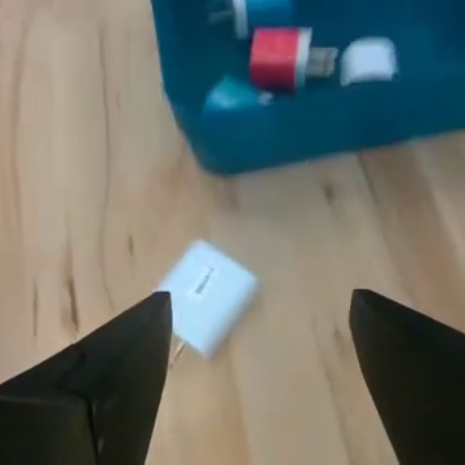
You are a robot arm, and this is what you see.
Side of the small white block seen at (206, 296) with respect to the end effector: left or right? left
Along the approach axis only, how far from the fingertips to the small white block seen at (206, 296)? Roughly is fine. 3 in
